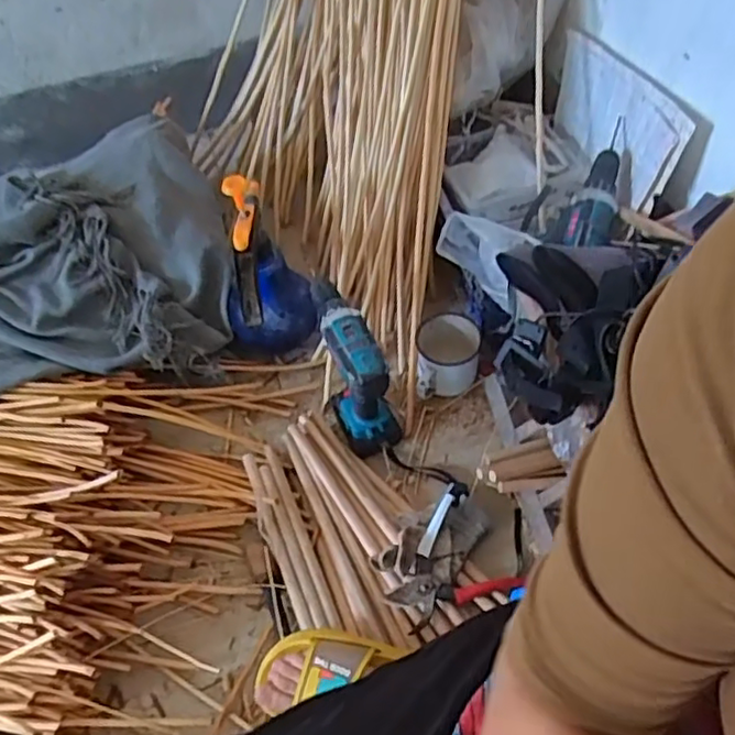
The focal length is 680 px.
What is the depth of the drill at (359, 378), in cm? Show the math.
Edges: (325, 279), (365, 458)
Physical span ≈ 25.3 cm
Apparent span = √((365 − 325)² + (458 − 279)²) = 183 px
Distance = focal length × physical span / apparent span = 680 × 25.3 / 183 = 94.0 cm
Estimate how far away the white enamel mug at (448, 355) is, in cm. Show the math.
Edges: (446, 312), (446, 398)
Physical span ≈ 12.8 cm
Apparent span = 398 − 312 = 86 px
Distance = focal length × physical span / apparent span = 680 × 12.8 / 86 = 101.2 cm
